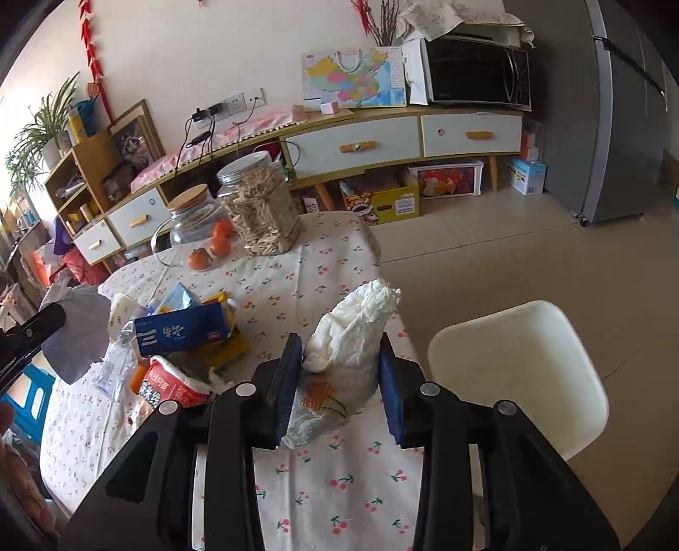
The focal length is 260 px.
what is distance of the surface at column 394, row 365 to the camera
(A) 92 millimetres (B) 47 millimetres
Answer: A
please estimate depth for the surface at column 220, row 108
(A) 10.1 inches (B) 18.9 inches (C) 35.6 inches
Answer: C
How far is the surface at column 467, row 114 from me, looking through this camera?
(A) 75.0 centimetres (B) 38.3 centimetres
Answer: A
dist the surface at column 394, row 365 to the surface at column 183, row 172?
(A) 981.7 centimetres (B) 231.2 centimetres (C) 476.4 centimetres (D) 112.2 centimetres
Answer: D
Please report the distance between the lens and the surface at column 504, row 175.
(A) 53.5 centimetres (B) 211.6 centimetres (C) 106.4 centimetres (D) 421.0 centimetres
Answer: C
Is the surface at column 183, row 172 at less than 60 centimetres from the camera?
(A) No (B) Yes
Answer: A
